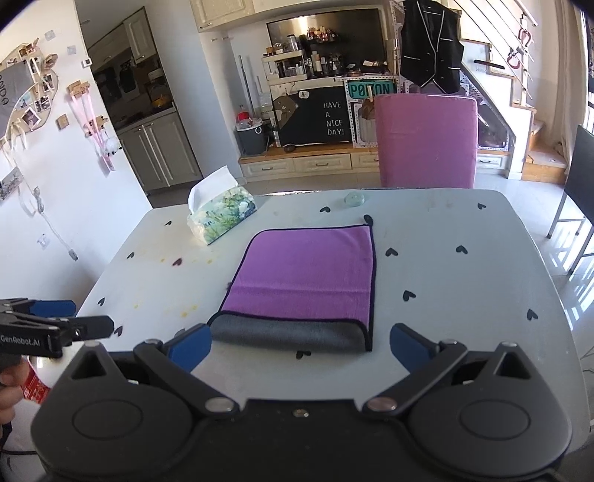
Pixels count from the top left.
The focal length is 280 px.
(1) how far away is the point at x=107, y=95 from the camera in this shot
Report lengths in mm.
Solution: Roughly 2245 mm
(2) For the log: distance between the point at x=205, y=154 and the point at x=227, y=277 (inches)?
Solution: Roughly 82.8 in
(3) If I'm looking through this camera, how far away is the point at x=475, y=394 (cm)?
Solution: Roughly 5.2 cm
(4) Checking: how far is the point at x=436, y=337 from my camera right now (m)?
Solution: Roughly 0.396 m
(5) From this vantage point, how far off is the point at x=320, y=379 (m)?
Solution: Roughly 0.390 m
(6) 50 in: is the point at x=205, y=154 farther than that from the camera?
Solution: Yes
